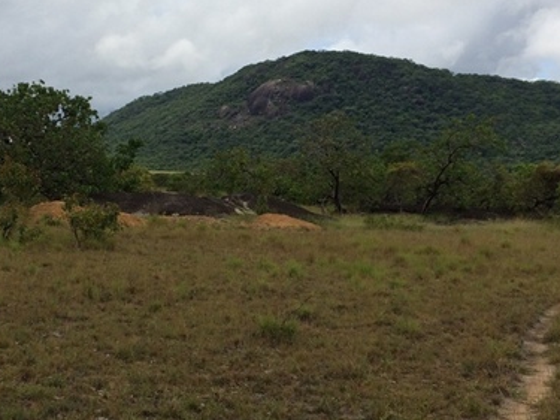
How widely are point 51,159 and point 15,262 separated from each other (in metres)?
21.5

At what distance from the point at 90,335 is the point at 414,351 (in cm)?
483

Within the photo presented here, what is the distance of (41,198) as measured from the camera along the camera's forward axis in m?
32.2

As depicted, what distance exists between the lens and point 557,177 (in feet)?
146

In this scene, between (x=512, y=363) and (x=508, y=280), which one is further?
(x=508, y=280)

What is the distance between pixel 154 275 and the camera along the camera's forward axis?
598 inches

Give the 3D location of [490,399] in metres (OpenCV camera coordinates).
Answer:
(2.52, 2.29, 8.66)

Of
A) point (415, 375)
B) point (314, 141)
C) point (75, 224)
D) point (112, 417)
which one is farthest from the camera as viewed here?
point (314, 141)

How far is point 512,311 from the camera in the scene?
530 inches

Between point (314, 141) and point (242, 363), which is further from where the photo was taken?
point (314, 141)

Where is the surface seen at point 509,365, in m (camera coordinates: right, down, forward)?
(3.20, 2.18, 10.07)

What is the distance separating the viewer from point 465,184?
48.9 metres

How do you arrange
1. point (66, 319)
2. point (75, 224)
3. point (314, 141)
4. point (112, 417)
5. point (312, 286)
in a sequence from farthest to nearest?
point (314, 141), point (75, 224), point (312, 286), point (66, 319), point (112, 417)

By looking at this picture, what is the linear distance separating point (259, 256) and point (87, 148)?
20.5 m

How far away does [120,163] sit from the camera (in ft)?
134

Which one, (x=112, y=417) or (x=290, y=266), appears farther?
(x=290, y=266)

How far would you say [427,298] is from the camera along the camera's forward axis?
1438 cm

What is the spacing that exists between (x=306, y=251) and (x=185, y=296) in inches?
317

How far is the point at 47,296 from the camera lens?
492 inches

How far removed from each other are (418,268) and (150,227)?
11.1 m

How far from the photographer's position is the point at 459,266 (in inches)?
729

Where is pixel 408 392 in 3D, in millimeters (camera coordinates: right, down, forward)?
(1550, 2227, 8664)

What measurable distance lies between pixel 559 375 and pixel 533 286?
715 cm
